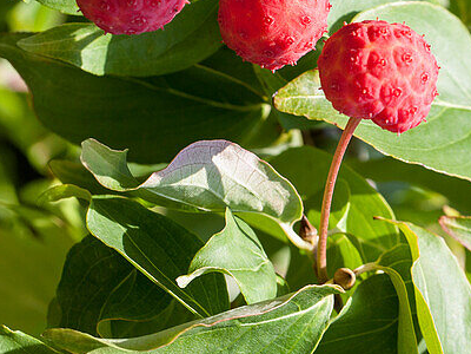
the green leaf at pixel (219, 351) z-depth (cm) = 26.0
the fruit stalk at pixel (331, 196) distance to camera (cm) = 28.0
